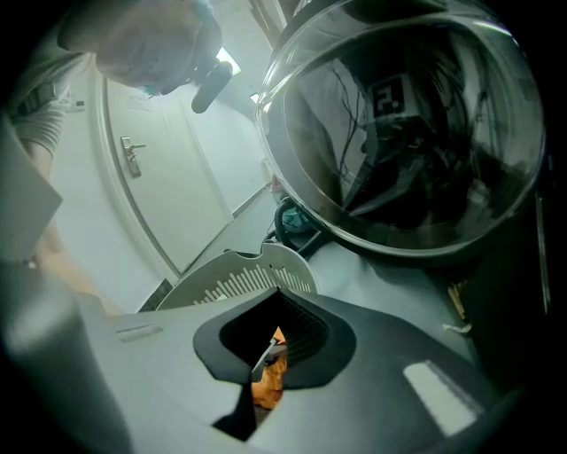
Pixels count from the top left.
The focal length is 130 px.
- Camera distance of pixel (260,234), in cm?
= 106.4
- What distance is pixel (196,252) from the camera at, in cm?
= 106.3
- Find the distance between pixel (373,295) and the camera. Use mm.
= 373
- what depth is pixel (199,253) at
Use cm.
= 109.6
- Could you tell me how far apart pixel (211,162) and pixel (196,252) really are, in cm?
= 115.4
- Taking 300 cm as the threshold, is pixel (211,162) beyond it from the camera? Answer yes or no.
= No
